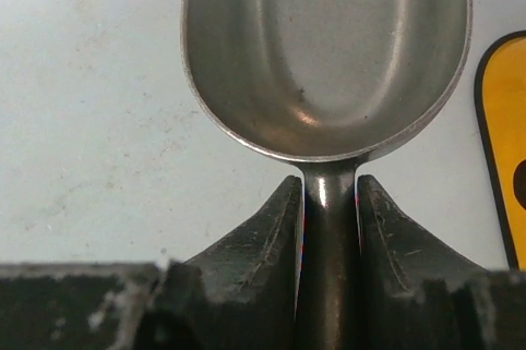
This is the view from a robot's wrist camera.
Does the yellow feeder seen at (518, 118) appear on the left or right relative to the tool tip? right
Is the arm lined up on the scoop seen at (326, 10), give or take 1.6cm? no
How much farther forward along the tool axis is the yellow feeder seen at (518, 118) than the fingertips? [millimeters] 211mm
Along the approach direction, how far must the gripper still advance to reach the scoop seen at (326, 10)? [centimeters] 4.9cm
